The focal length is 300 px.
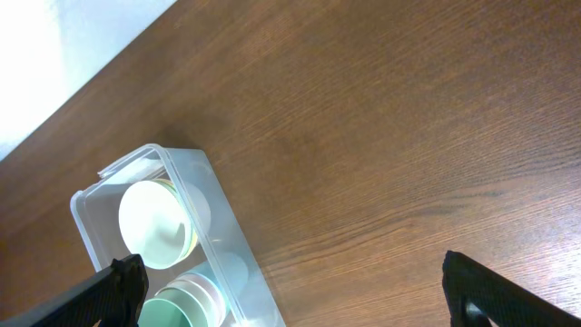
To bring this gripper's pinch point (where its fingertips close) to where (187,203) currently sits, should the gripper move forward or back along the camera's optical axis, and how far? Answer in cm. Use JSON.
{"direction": "forward", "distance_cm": 24.5}

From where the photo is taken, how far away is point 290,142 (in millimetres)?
387

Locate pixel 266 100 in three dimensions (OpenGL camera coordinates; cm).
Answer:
(-2.9, 8.3, -39.5)

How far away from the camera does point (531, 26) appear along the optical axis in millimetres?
288

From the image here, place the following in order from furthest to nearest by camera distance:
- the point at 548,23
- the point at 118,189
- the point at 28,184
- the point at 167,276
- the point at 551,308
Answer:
the point at 28,184
the point at 167,276
the point at 118,189
the point at 548,23
the point at 551,308

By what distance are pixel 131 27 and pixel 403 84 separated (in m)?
0.402

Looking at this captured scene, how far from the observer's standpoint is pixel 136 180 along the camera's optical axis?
1.442ft

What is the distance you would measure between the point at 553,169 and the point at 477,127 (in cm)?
8.0

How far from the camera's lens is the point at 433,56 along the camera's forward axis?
320mm

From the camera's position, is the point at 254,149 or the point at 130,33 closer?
the point at 254,149

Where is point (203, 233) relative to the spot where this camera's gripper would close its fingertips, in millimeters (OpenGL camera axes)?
(-98, -48, -248)

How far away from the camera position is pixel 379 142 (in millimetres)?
348

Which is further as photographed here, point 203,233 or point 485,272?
point 203,233

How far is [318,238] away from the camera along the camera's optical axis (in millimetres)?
386

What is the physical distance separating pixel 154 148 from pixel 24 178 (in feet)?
1.545

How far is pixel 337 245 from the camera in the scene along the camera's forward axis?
0.377m

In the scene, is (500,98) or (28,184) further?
(28,184)

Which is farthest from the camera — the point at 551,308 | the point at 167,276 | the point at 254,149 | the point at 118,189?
the point at 167,276

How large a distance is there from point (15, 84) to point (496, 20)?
0.650 m

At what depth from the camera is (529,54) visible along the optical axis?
0.290m

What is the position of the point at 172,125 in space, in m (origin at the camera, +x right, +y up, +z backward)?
(-0.179, 0.057, -0.454)

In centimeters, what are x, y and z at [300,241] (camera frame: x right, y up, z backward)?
(1.6, -10.6, -39.5)

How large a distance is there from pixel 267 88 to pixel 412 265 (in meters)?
0.285

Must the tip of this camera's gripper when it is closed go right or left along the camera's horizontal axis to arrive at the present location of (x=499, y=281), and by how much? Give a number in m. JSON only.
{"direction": "right", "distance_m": 0.053}

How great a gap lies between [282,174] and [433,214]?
0.188 metres

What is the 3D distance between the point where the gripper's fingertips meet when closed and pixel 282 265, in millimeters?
331

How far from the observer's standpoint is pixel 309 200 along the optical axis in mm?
385
